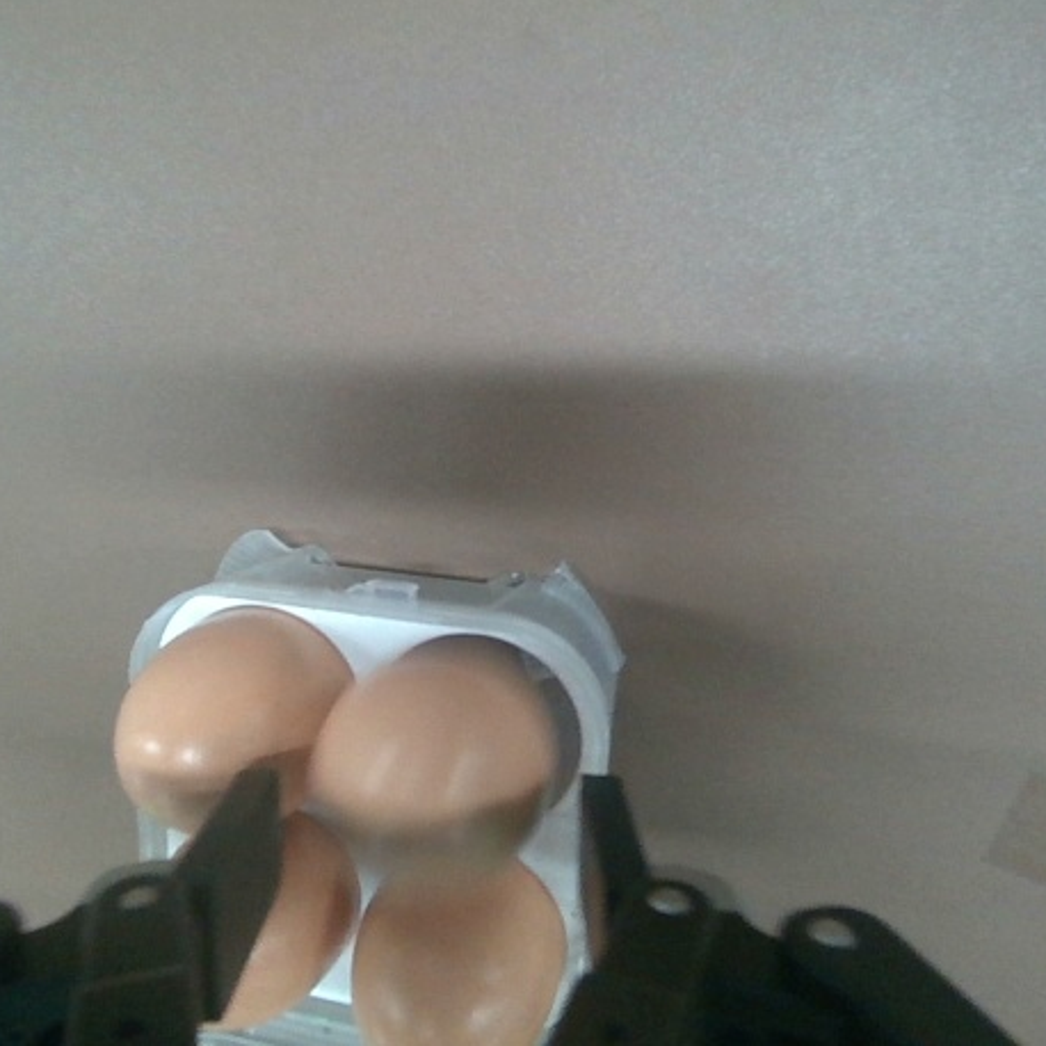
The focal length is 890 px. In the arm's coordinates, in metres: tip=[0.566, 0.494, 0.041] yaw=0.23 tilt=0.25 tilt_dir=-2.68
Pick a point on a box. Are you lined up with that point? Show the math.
Box: pixel (375, 592)
Where the gripper would land: (434, 823)
Gap right in the picture ≈ -0.019 m
Gap up in the picture ≈ 0.036 m
Picture right, in the arm's axes = (cos(yaw), sin(yaw)) = (cos(0.23), sin(0.23)) = (0.974, 0.228)
Picture up, in the arm's axes = (-sin(yaw), cos(yaw)) = (-0.228, 0.974)
Move = gap right × picture right + gap up × picture up = -0.019 × (0.974, 0.228) + 0.036 × (-0.228, 0.974) = (-0.027, 0.031) m
Target = tip + move = (0.566, 0.494) + (-0.027, 0.031) = (0.539, 0.525) m
Length of the move = √((-0.027)² + 0.031²) = 0.041 m
Lined up (within 0.02 m)? 0.041 ≥ 0.02, so no
